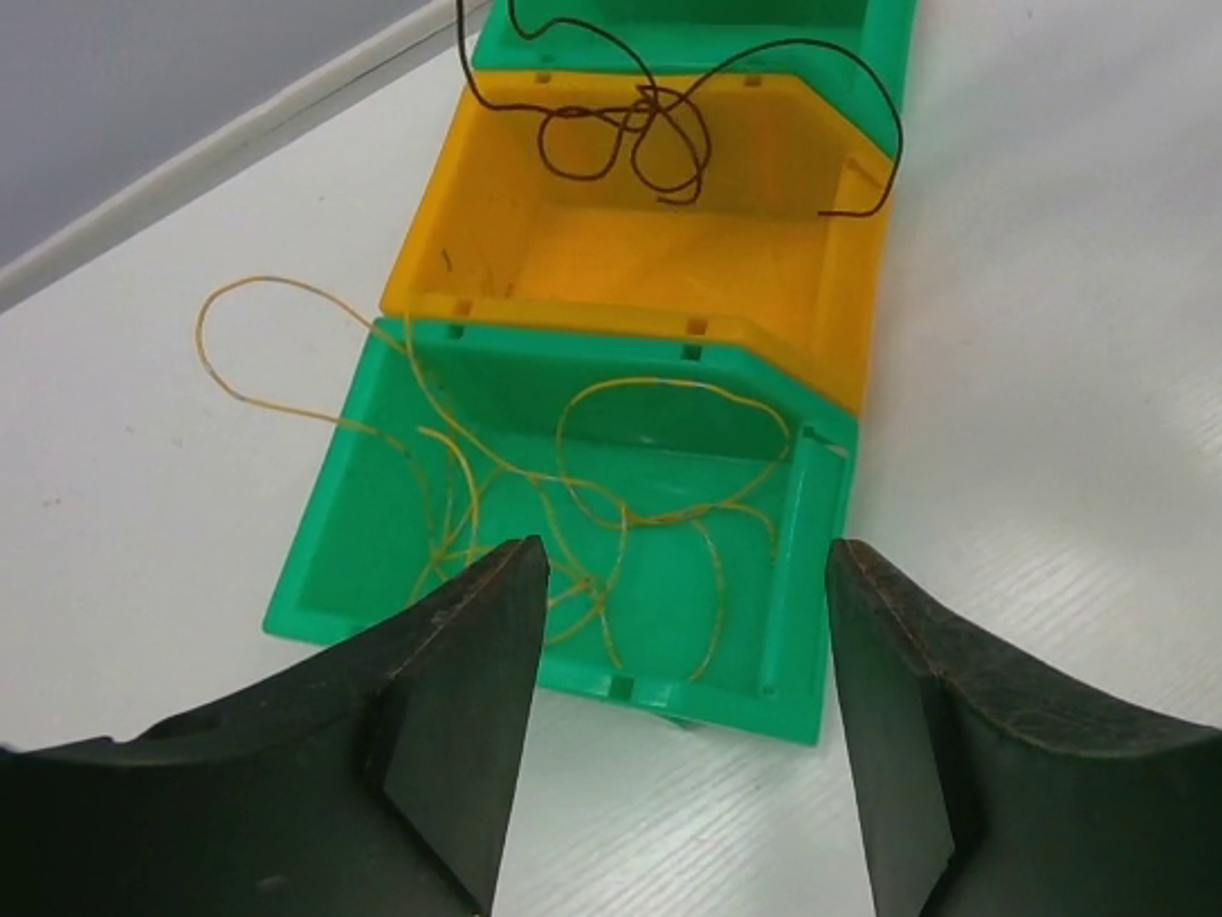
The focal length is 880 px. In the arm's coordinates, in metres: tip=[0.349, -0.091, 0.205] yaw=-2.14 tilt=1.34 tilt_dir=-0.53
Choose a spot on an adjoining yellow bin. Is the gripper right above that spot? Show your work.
Adjoining yellow bin: at (515, 243)
Spot straight below the gripper: (779, 706)
Error right in the picture ~ -0.116 m
Error up in the picture ~ 0.215 m
Picture right, in the arm's axes = (cos(yaw), sin(yaw)) = (cos(-2.14), sin(-2.14)) = (-0.539, -0.842)
Picture up, in the arm's axes = (-sin(yaw), cos(yaw)) = (0.842, -0.539)
Move = error right * picture right + error up * picture up = -0.116 * (-0.539, -0.842) + 0.215 * (0.842, -0.539) = (0.244, -0.018) m
New position = tip + move = (0.349, -0.091) + (0.244, -0.018) = (0.593, -0.109) m
Length of the move = sqrt(0.244**2 + (-0.018)**2) = 0.245 m
Lined up (within 0.02 m)? 0.245 >= 0.02, so no
